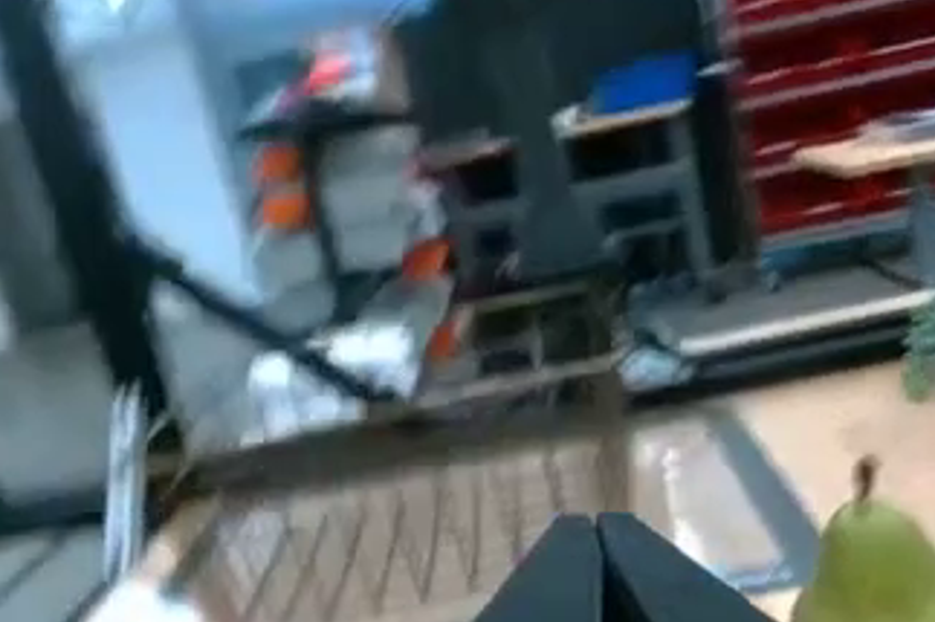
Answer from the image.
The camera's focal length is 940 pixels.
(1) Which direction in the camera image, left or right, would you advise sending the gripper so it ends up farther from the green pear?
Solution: Left.
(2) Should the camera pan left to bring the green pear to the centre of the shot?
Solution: No.
